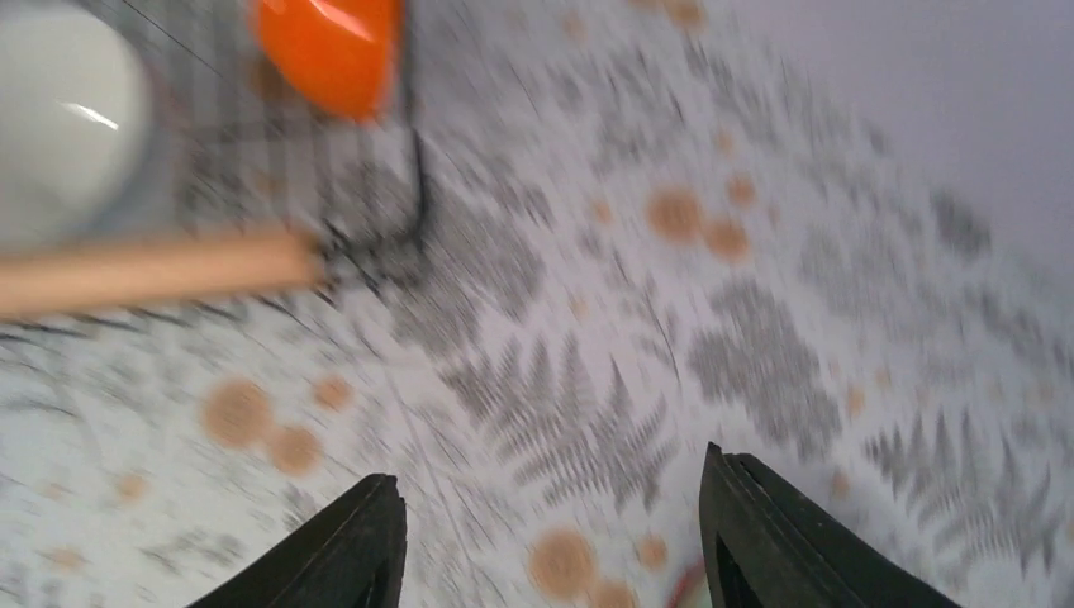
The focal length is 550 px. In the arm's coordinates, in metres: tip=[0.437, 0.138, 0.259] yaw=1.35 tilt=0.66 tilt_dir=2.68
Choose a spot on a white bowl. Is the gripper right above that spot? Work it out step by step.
White bowl: pixel (76, 94)
Spot straight below the gripper: (484, 442)
Gap right in the image ≈ -0.215 m
Gap up in the image ≈ 0.176 m
Image right, in the arm's axes = (cos(yaw), sin(yaw)) = (cos(1.35), sin(1.35)) = (0.219, 0.976)
Image up, in the arm's axes = (-sin(yaw), cos(yaw)) = (-0.976, 0.219)
Move = gap right × image right + gap up × image up = -0.215 × (0.219, 0.976) + 0.176 × (-0.976, 0.219) = (-0.219, -0.171) m
New position = tip + move = (0.437, 0.138) + (-0.219, -0.171) = (0.218, -0.033) m
Distance to move = √((-0.219)² + (-0.171)²) = 0.278 m
Lined up (within 0.02 m)? 0.278 ≥ 0.02, so no
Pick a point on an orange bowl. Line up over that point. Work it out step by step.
Orange bowl: pixel (329, 38)
Spot straight below the gripper: (484, 442)
Gap right in the image ≈ -0.082 m
Gap up in the image ≈ 0.190 m
Image right, in the arm's axes = (cos(yaw), sin(yaw)) = (cos(1.35), sin(1.35)) = (0.219, 0.976)
Image up, in the arm's axes = (-sin(yaw), cos(yaw)) = (-0.976, 0.219)
Move = gap right × image right + gap up × image up = -0.082 × (0.219, 0.976) + 0.190 × (-0.976, 0.219) = (-0.203, -0.038) m
New position = tip + move = (0.437, 0.138) + (-0.203, -0.038) = (0.234, 0.100) m
Distance to move = √((-0.203)² + (-0.038)²) = 0.207 m
Lined up to begin with (within 0.02 m)? 0.207 ≥ 0.02, so no
